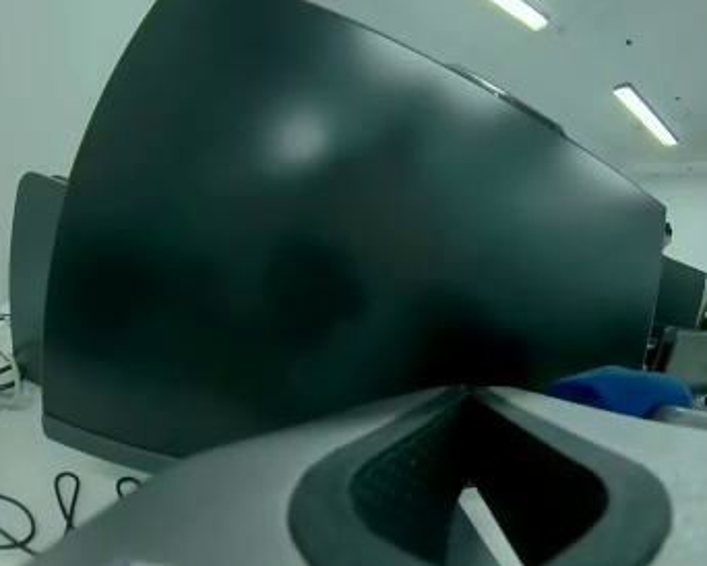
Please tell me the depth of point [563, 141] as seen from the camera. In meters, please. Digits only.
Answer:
0.211
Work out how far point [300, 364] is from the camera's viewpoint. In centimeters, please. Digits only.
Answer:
20.2
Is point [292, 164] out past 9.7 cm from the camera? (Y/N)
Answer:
Y
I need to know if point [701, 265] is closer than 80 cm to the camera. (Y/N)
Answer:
N
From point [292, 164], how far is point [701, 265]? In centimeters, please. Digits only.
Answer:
417.4
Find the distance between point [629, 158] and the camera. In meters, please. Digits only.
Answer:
2.954
